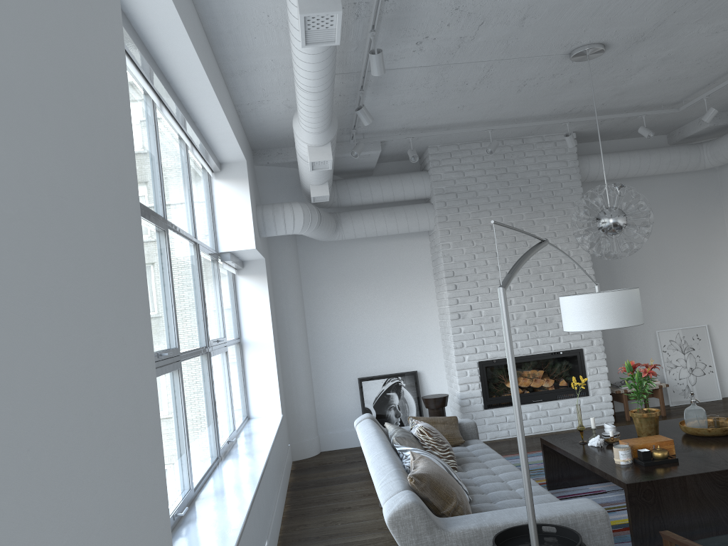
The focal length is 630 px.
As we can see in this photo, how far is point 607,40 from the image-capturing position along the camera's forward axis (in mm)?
4494

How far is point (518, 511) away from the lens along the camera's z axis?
2845mm

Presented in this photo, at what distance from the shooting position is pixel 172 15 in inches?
112

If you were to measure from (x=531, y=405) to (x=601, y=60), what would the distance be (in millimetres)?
3593

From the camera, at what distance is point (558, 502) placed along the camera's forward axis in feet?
9.55

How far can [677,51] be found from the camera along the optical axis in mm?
4874

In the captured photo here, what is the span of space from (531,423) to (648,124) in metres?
3.57

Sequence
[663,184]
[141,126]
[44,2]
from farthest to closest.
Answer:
[141,126], [663,184], [44,2]

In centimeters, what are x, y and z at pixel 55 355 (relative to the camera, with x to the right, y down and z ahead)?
(-55, 15, 111)

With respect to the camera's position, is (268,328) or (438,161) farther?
(438,161)

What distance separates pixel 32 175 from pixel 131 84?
23404 mm

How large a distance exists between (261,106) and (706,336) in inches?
231

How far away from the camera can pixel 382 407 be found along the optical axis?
712 centimetres

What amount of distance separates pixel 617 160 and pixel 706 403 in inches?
118

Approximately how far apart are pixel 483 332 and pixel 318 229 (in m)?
2.09

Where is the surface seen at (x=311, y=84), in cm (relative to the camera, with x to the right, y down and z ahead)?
(-28, -100, 334)

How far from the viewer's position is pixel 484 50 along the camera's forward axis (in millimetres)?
4413

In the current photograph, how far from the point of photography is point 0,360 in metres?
0.92

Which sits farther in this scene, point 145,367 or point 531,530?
point 531,530

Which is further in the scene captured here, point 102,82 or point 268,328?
point 268,328

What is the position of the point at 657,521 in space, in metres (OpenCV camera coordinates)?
(1.62, 1.37, 3.47)

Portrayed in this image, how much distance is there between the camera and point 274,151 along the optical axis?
628 cm

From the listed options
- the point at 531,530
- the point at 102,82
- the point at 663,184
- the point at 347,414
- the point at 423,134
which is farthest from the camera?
the point at 663,184
